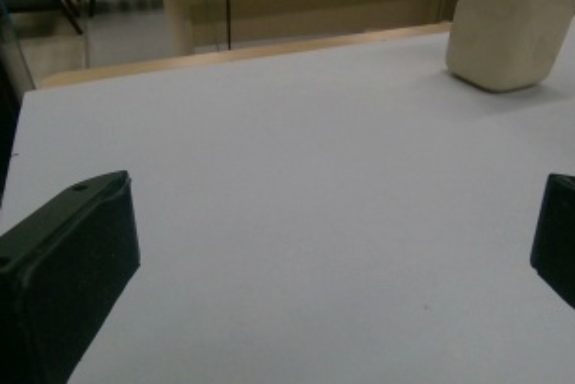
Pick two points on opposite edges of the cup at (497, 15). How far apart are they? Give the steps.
True span ≈ 10.1 cm
Endpoints: (456, 5), (567, 33)
Apparent span = √((567 - 456)² + (33 - 5)²) = 114 px
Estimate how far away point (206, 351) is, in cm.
17.2
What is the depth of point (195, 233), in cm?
23.0
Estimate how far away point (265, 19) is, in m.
1.634
